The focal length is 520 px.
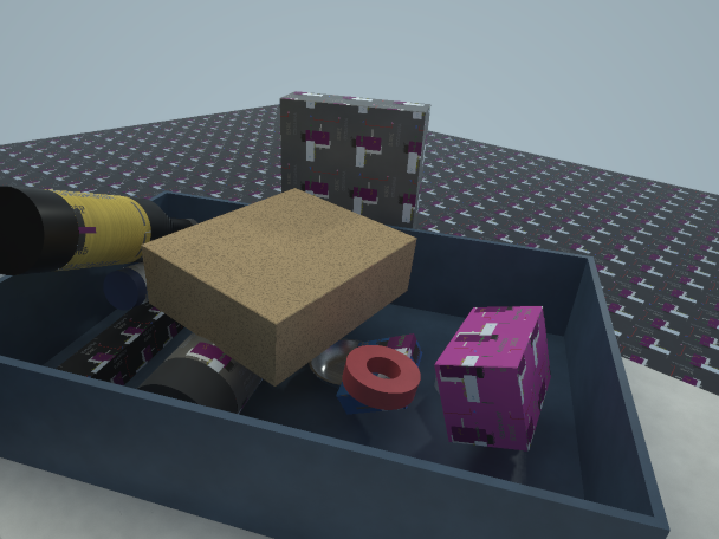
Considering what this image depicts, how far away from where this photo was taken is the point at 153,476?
1.390 ft

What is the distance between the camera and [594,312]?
1.851 feet

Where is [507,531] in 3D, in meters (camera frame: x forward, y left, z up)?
(0.344, -0.099, -0.175)

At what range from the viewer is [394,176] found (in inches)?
27.44

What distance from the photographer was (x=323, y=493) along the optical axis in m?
0.377

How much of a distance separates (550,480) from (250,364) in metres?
0.300

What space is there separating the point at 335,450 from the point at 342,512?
6.1cm

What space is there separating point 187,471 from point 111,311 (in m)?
0.358

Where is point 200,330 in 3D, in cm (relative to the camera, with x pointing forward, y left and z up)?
(50.4, 15.4, -5.9)

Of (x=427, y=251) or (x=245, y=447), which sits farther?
(x=427, y=251)

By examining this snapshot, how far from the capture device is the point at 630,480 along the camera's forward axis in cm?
36.6

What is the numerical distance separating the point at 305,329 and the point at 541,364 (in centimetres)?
22.8

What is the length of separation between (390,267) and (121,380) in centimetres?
31.4

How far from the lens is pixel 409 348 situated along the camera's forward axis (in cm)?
53.3

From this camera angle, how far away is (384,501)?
363 mm

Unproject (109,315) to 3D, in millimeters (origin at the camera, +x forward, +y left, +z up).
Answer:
(687, 330, -60)

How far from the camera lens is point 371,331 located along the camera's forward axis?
2.255ft

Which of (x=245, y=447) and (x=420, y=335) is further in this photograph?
(x=420, y=335)

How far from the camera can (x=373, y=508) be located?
37.0 cm

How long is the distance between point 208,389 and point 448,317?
378 mm
